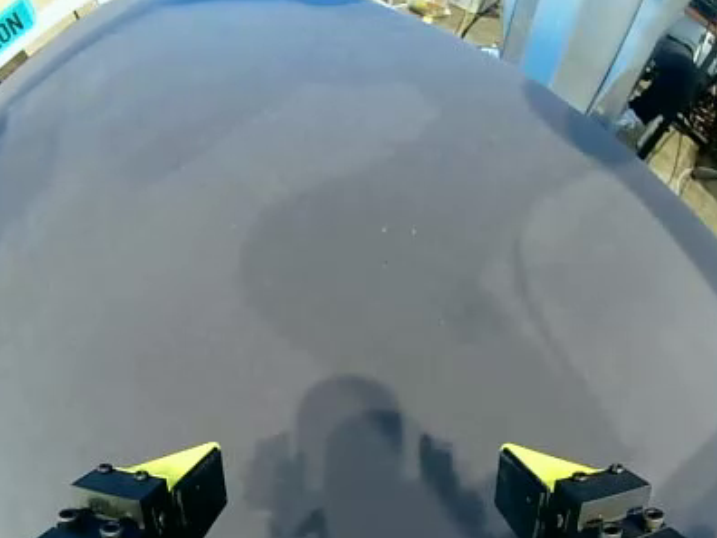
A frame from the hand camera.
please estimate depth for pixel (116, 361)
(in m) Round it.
around 0.25 metres

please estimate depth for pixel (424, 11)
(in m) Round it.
around 1.85 metres

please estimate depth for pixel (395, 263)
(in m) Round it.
around 0.28 metres

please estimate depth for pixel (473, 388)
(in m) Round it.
around 0.24 metres

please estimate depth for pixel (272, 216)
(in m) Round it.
around 0.30 metres

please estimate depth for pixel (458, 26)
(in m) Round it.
around 1.79 metres

